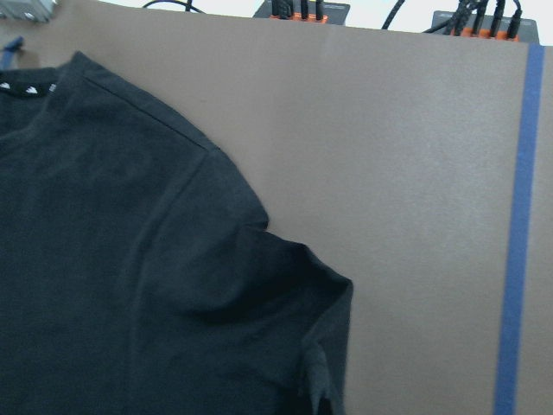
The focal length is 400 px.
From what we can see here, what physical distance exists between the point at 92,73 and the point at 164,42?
0.067 m

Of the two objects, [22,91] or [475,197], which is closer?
[475,197]

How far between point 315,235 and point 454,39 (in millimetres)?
180

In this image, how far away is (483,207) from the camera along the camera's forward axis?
0.813ft

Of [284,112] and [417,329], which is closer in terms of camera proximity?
[417,329]

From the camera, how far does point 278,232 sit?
26.8 cm

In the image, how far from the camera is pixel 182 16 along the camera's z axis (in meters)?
0.355

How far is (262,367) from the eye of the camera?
237 mm

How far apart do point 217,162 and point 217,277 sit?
0.087 metres

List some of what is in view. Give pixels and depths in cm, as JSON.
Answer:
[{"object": "little bunched", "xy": [295, 285], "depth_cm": 25.0}]

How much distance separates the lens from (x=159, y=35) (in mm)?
352

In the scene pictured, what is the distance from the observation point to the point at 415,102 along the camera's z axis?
0.928 ft

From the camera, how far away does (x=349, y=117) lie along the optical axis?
0.950ft

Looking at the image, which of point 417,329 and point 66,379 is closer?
point 417,329

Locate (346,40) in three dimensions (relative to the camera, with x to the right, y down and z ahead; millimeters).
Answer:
(54, -131, 315)

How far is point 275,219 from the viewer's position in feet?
0.894

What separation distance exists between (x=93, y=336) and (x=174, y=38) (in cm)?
25.0

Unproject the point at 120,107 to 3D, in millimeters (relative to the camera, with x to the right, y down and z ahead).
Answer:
(-129, -81, 329)
